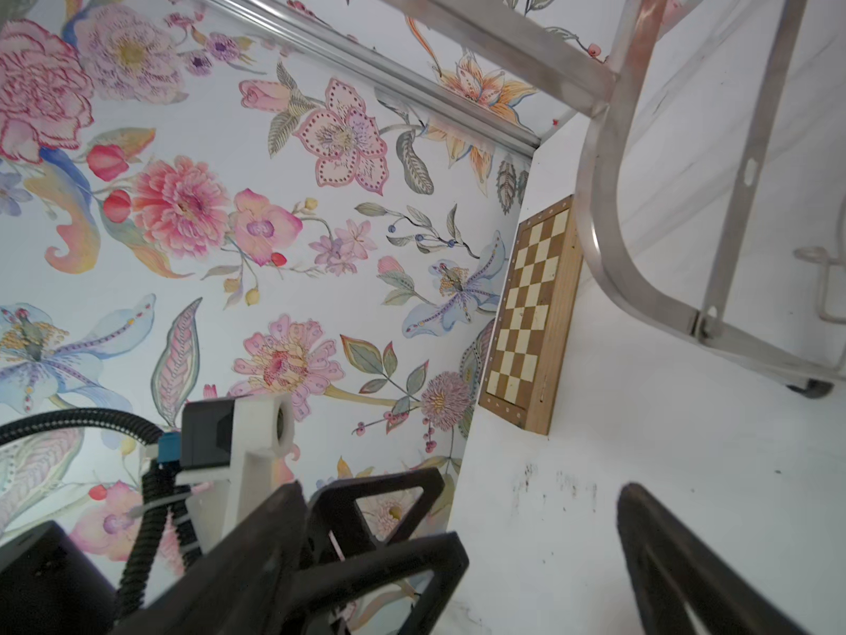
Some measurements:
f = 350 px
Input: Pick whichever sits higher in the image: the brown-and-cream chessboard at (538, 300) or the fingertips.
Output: the brown-and-cream chessboard at (538, 300)
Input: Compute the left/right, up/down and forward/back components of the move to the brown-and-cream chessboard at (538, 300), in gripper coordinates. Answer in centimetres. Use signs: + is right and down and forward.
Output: 8.5, 8.2, 29.0
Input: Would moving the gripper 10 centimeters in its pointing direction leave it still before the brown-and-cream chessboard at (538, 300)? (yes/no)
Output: yes
